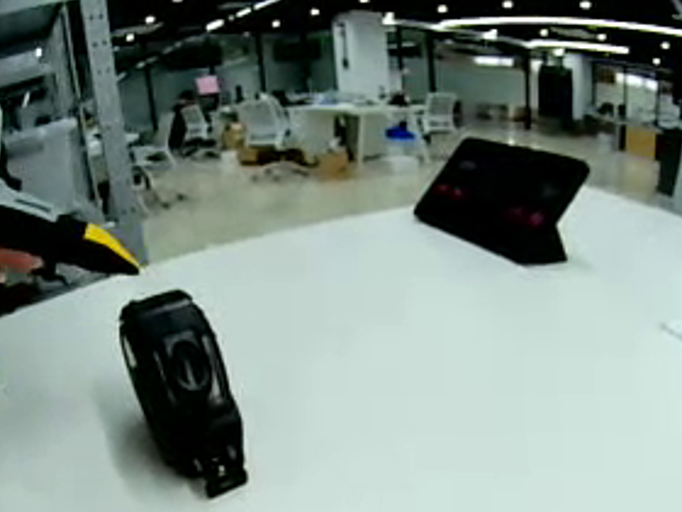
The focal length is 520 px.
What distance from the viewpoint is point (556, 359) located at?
35.5 centimetres

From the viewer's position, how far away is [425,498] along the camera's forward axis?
0.757ft

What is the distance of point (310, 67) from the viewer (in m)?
6.214

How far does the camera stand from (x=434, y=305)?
440mm

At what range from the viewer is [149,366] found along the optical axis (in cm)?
25.1

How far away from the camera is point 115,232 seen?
1020 mm

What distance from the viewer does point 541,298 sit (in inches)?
17.99

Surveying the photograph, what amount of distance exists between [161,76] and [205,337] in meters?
6.211

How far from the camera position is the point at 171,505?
227 mm

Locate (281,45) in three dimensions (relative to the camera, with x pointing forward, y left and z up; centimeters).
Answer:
(606.0, 64.4, 267.4)

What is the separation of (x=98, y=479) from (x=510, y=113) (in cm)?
642.2

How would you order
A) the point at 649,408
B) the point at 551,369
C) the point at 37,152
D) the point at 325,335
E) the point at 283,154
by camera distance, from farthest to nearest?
the point at 283,154, the point at 37,152, the point at 325,335, the point at 551,369, the point at 649,408

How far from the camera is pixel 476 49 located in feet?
19.709

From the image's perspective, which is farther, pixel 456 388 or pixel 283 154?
pixel 283 154

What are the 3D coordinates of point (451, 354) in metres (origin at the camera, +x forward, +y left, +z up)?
(0.363, -0.081, -0.068)

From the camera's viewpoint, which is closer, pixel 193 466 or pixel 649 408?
pixel 193 466

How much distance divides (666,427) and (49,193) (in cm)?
123.4

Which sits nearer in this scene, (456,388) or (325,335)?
(456,388)

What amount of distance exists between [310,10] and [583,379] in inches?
256.41

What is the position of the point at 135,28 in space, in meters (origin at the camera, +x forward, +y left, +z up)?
(5.481, 2.290, 2.902)

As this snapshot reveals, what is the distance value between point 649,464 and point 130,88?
6313 millimetres

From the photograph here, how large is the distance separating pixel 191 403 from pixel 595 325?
341mm

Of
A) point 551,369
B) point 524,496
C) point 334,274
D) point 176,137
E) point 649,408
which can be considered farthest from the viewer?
point 176,137
